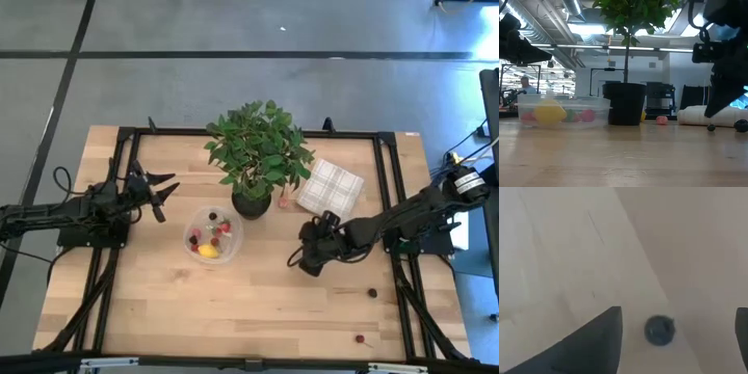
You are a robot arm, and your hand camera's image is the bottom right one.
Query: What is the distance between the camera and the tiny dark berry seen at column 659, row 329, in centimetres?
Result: 13.8
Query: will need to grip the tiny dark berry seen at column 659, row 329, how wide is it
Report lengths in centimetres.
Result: 1.6
